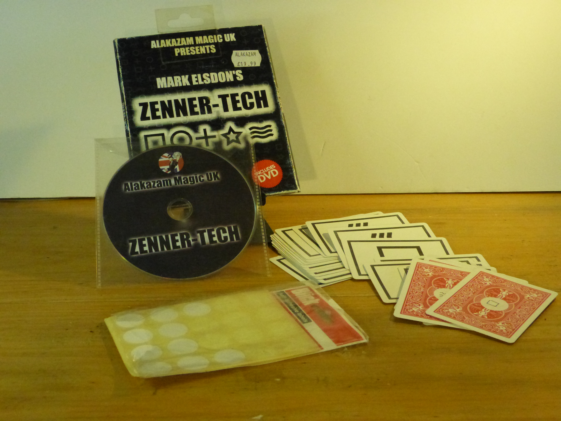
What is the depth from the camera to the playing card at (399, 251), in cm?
60.5
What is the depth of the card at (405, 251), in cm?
60.5
